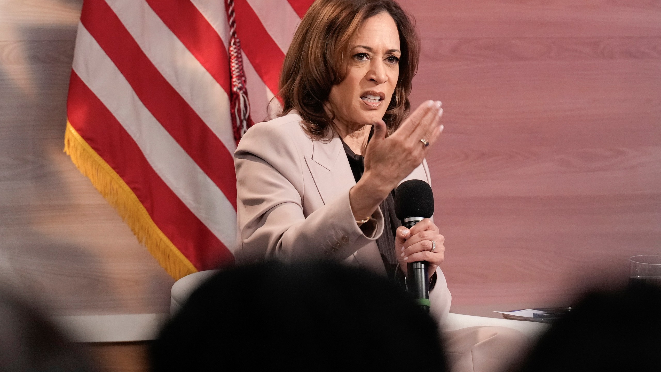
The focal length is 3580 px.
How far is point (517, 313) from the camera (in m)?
7.218
